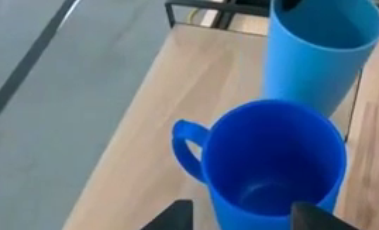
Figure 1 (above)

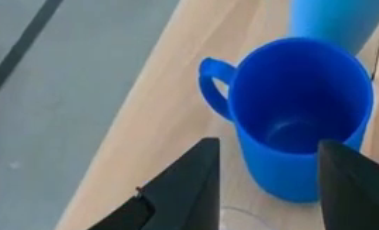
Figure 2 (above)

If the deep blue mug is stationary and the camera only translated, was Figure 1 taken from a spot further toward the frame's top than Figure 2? yes
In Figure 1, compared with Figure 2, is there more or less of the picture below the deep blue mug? less
